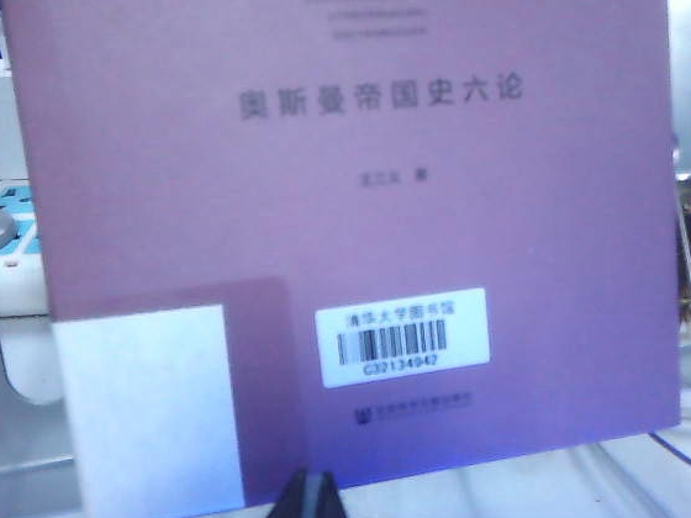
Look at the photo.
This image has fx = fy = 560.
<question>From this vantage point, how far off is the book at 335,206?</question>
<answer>0.122 meters.</answer>
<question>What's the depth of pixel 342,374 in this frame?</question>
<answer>0.123 meters.</answer>
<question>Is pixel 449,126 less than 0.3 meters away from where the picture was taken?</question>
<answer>Yes.</answer>
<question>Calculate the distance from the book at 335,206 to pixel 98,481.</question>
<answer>0.076 meters.</answer>
